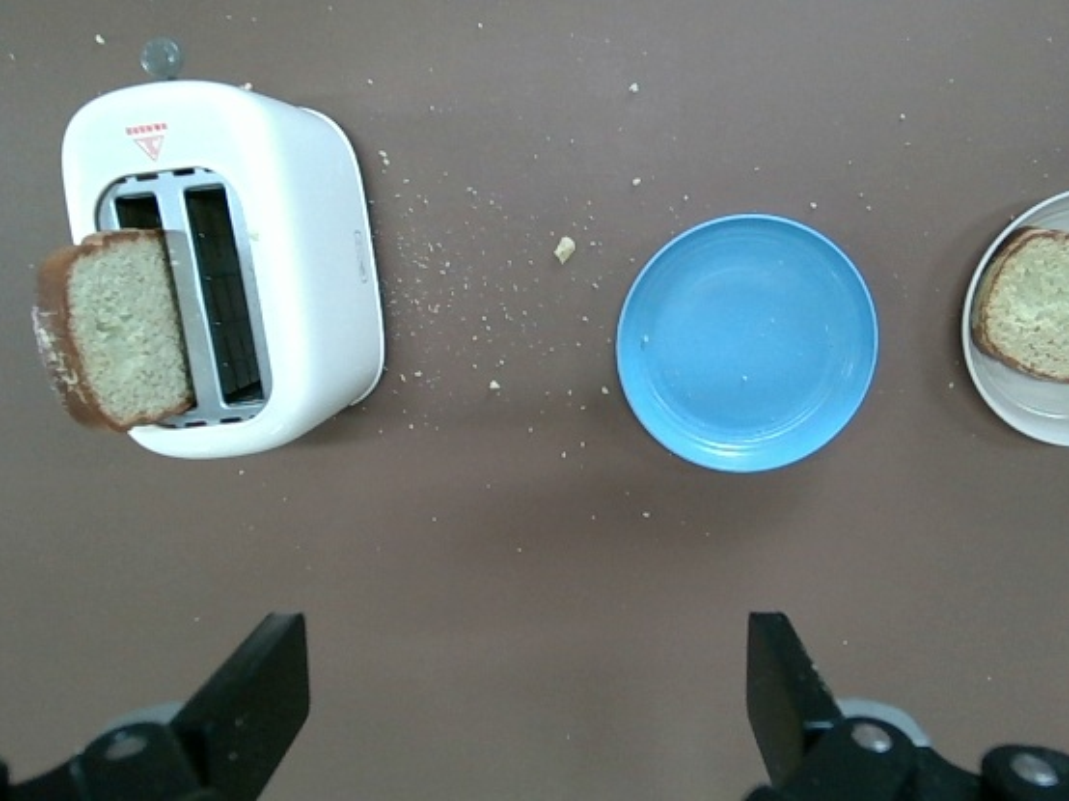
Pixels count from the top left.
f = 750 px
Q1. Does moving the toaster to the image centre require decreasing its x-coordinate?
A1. no

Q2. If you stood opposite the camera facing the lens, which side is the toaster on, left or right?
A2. right

